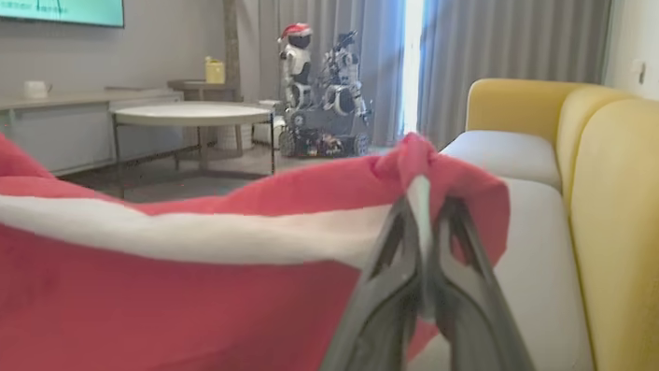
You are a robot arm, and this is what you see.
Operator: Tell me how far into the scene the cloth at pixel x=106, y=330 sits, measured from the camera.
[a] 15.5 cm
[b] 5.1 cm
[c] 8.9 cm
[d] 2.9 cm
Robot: [a] 15.5 cm
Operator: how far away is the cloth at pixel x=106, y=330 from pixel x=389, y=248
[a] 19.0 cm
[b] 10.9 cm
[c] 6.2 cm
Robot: [b] 10.9 cm
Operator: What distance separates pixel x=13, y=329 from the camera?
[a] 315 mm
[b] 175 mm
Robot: [b] 175 mm
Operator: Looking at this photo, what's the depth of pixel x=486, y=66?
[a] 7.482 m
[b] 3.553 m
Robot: [b] 3.553 m
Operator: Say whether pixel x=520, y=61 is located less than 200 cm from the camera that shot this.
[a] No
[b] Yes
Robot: [a] No
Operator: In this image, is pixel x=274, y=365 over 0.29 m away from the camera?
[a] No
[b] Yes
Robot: [a] No
